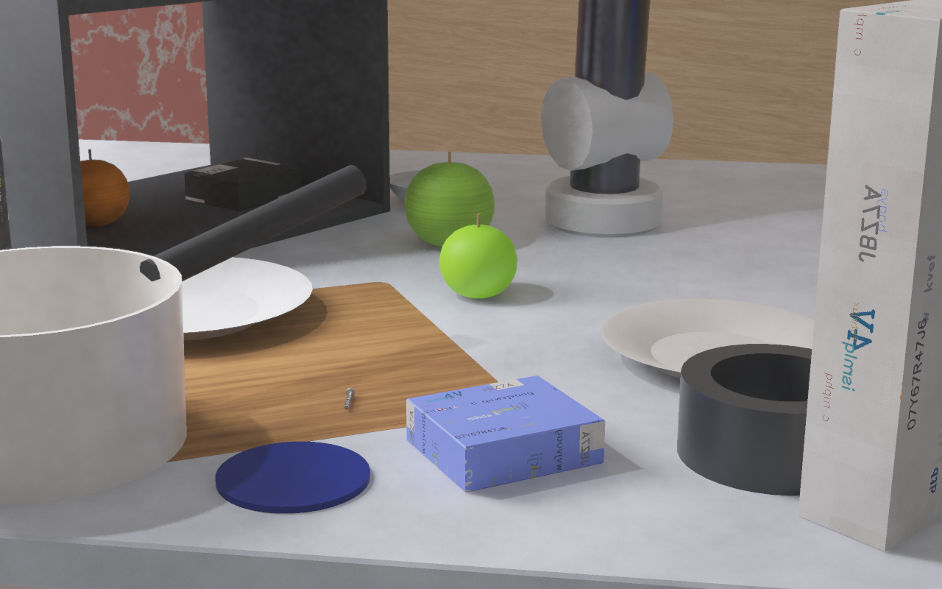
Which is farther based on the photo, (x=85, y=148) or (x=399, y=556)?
(x=85, y=148)

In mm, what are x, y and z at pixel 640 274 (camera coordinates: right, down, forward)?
(138, -16, 1157)

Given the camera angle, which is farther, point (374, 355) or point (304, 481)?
point (374, 355)

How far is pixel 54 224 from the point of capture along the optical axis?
1106 millimetres

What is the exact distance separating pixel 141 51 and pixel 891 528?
11.950ft

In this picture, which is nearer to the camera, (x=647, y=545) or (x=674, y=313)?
(x=647, y=545)

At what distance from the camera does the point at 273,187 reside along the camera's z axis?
1.34m

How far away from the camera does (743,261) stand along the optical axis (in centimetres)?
119.7

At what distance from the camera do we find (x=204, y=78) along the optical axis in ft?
14.07

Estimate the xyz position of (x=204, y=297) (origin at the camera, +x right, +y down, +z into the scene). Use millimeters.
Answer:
(-203, 2, 1083)

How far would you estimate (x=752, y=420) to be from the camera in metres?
0.76

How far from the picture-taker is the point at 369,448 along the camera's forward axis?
0.83 metres

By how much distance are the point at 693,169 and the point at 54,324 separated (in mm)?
822

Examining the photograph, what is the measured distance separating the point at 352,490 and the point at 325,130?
66.7 cm

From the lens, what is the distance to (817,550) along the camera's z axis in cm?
71.0

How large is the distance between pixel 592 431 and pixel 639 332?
20.8cm

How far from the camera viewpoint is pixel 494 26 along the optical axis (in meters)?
3.95
